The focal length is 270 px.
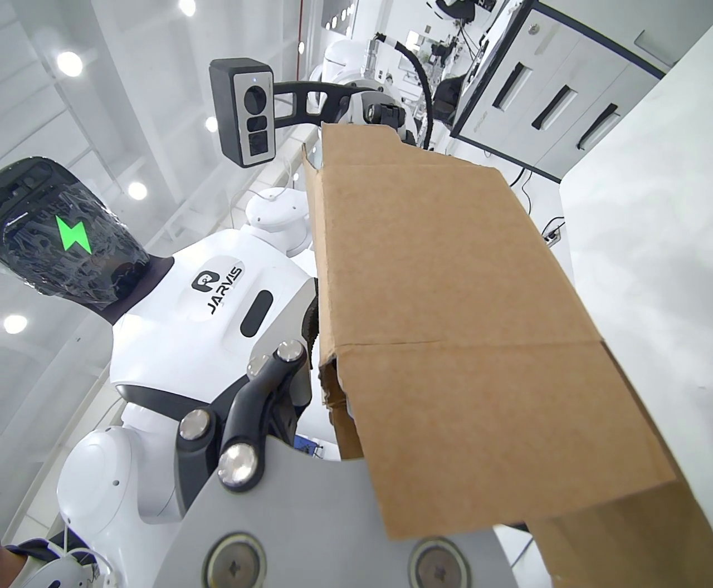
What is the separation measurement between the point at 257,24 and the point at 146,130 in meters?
2.981

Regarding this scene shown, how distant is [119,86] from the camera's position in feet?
9.728

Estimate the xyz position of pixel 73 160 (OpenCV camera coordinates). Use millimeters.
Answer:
(-3057, -1433, 2881)

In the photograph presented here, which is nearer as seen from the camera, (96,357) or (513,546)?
(513,546)

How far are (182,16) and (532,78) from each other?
4.913 m

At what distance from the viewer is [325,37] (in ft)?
18.791

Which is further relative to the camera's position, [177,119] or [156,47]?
[177,119]

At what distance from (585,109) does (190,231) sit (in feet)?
18.392

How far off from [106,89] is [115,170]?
958 millimetres

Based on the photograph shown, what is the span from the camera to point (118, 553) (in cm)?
25.1

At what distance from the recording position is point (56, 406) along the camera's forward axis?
138.52 inches

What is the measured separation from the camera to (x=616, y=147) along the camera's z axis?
41.8 cm

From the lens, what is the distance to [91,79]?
8.952 ft

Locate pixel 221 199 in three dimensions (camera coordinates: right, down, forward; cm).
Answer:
(-246.3, -173.2, 541.0)

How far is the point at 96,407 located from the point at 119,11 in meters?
5.186

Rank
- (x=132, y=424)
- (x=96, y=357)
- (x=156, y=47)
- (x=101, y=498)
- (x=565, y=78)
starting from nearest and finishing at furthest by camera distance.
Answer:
(x=101, y=498), (x=132, y=424), (x=565, y=78), (x=156, y=47), (x=96, y=357)

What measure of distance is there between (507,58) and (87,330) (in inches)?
203.54

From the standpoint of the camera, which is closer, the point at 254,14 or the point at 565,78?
the point at 565,78

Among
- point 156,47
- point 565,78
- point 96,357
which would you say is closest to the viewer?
point 565,78

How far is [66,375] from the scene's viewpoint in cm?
353.5

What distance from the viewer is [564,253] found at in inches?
51.13

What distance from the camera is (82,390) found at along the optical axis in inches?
150.70

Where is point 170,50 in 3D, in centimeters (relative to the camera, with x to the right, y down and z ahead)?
(-232.5, -319.5, 340.7)
